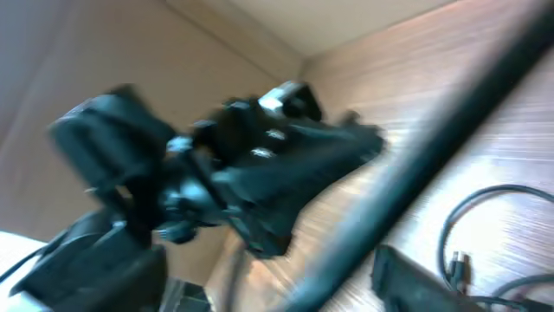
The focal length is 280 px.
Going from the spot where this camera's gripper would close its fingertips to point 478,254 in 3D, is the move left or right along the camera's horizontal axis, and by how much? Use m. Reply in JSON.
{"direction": "right", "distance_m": 0.225}

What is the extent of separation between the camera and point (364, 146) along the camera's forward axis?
141 mm

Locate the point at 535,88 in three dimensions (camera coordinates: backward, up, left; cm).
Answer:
(-32.6, 7.8, -30.7)

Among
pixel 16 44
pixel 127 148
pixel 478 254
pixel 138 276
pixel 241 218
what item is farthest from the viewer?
pixel 16 44

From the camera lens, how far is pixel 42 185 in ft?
2.20

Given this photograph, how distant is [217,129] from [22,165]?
726mm

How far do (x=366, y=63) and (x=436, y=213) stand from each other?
0.39 meters

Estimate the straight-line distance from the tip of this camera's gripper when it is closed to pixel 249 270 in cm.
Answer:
63.8

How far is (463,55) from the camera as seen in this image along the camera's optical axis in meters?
0.42

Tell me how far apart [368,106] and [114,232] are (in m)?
0.50

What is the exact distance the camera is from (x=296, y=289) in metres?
0.52

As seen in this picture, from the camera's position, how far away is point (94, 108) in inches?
7.64

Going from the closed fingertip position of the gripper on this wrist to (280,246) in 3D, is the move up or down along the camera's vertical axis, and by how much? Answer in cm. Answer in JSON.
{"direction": "down", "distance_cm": 2.3}

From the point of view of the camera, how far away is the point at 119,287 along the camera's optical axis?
0.213ft

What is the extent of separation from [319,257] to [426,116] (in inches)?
11.71

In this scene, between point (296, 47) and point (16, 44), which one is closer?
point (16, 44)

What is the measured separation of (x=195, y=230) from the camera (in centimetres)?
22.7

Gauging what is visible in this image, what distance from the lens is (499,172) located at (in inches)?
12.68

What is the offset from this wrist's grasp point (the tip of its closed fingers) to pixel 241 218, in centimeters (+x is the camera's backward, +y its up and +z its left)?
(-7.6, -0.4, 1.9)

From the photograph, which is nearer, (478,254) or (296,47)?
(478,254)

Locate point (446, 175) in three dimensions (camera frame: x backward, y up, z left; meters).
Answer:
(-0.373, -0.027, -0.230)

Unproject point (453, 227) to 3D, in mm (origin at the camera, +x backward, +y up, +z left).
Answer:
(-339, -88, -218)

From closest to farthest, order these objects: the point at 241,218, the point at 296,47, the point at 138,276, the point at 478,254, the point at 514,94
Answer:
the point at 138,276 < the point at 241,218 < the point at 478,254 < the point at 514,94 < the point at 296,47

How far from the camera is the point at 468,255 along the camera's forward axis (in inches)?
12.34

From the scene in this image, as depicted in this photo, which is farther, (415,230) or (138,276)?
(415,230)

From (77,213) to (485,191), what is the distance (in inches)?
33.31

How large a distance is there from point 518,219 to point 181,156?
34.0 cm
